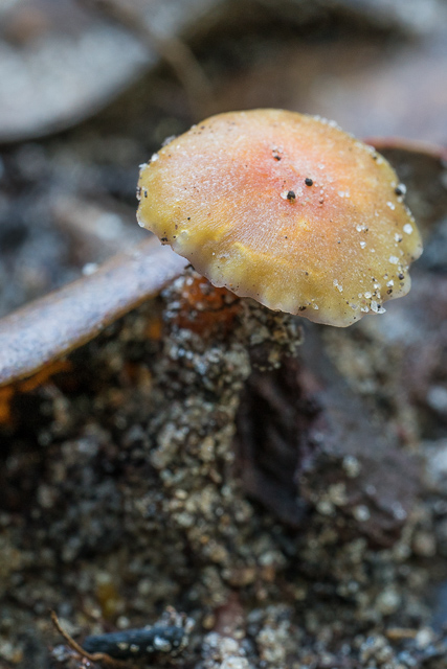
Query: what length is the mushroom stem
Result: 1.6 cm
Query: How wide is the mushroom @ (275, 256) from the gripper's point of view?
Result: 1.4 cm
Query: width of the decaying wood piece @ (321, 452)?
Result: 0.9 cm
Query: Next: overall length of the mushroom @ (275, 256).
Result: 2.5 cm
Query: how wide would u say the mushroom stem is
Result: 0.4 cm
Query: How far does the brown twig @ (84, 652) sit from the decaying wood piece @ (321, 452)?
Options: 1.9 cm | 3.5 cm
Result: 1.9 cm
